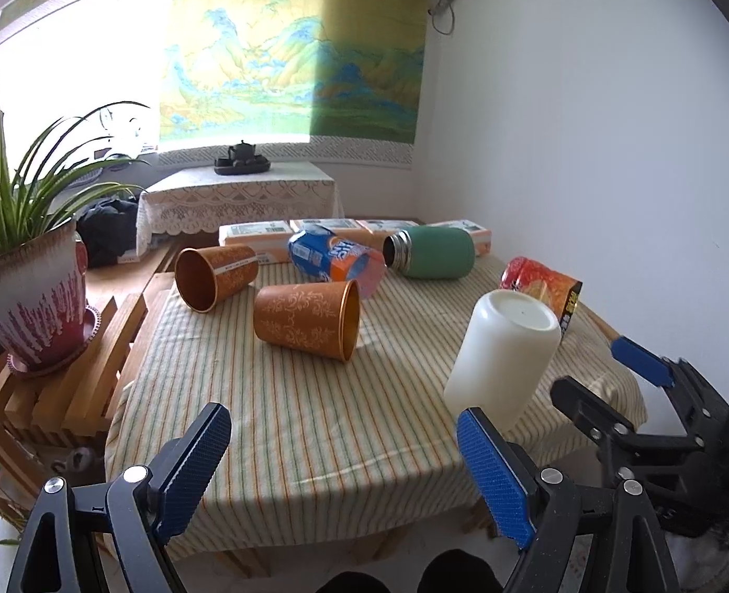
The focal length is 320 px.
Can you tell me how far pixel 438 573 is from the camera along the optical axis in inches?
13.35

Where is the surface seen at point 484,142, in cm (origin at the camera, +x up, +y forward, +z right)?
(73.4, 133.0, 57.4)

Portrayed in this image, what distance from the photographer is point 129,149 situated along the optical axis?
1319mm

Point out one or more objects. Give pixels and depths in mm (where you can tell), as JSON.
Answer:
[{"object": "blue-orange bottle", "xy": [337, 258], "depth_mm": 369}, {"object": "green flask", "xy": [432, 252], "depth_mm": 432}, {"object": "potted plant", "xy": [29, 295]}]

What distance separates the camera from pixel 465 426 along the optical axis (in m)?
0.10

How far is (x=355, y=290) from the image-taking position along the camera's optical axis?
30.1 cm

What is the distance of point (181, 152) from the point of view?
4.588 ft

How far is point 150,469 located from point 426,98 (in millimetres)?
2058

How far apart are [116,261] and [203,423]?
4.608ft

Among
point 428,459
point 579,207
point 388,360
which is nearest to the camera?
point 428,459

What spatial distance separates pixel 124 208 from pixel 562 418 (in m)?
1.52

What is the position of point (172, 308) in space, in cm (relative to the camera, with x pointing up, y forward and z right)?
(-1.2, 32.6, -22.2)

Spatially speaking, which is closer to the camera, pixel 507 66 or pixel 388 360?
pixel 388 360

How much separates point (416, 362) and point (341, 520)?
0.16 meters

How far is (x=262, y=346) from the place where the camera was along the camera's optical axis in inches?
11.57

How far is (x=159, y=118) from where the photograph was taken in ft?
4.18

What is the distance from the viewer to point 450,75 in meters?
1.45

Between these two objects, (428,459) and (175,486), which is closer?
(175,486)
